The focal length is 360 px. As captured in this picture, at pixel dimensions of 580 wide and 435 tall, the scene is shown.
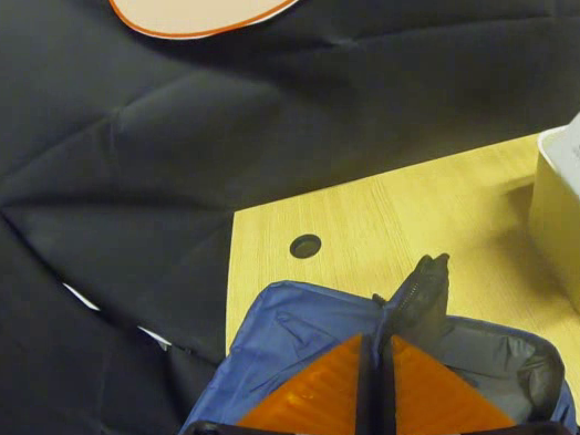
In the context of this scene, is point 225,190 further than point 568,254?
Yes

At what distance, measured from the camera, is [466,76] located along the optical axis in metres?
0.484

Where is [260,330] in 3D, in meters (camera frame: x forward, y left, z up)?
(0.400, 0.039, -0.150)

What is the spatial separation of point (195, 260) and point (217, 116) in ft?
1.214

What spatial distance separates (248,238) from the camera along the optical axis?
27.63 inches

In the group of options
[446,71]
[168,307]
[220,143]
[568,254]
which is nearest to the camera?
[568,254]

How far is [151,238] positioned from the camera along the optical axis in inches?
26.51

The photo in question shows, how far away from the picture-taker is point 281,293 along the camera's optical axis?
0.425 m

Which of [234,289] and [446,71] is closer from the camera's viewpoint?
[446,71]

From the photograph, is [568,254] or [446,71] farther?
[446,71]

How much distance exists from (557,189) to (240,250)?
1.840 ft

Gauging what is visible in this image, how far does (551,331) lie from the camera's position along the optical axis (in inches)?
14.51

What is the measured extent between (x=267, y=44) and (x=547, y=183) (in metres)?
0.451

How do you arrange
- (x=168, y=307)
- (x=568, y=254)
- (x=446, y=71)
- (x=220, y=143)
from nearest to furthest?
(x=568, y=254) < (x=446, y=71) < (x=220, y=143) < (x=168, y=307)

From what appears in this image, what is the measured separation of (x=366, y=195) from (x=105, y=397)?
68.9 cm

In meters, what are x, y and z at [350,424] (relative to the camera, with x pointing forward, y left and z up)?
(0.082, -0.013, -0.066)

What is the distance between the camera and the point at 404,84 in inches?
19.70

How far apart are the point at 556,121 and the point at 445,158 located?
10.69 inches

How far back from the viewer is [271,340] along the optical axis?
389 millimetres

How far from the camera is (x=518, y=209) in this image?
52.6cm

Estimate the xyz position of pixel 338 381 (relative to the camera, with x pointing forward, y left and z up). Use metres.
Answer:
(0.108, -0.013, -0.063)

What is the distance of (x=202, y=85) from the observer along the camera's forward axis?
0.489 metres

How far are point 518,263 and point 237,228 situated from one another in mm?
533
